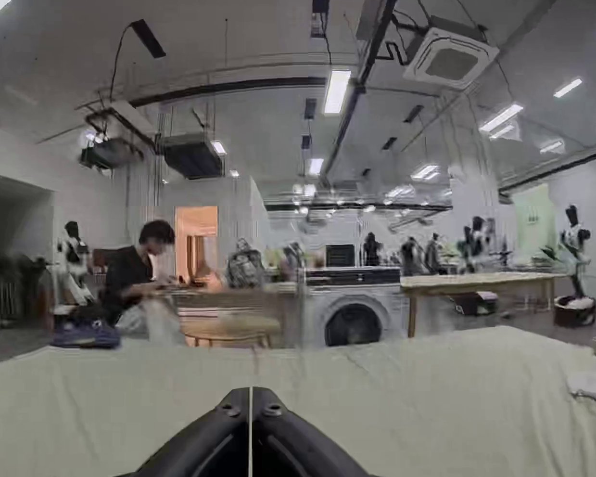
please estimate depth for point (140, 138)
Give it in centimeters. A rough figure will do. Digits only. 500
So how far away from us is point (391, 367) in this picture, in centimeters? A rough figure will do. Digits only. 72
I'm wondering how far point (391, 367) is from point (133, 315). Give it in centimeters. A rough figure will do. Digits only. 153
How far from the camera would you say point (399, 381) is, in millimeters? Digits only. 623
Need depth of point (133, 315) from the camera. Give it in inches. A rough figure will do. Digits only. 58
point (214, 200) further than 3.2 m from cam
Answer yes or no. Yes.
